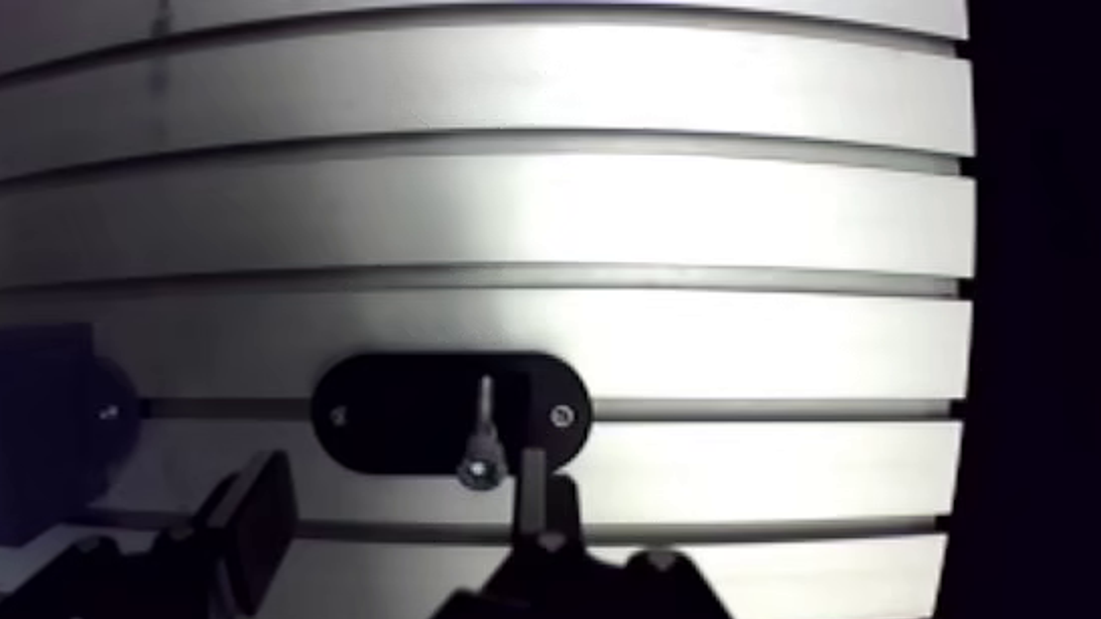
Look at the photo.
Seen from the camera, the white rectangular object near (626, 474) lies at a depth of 29.3 centimeters.
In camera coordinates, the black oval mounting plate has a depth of 27.9 centimeters.
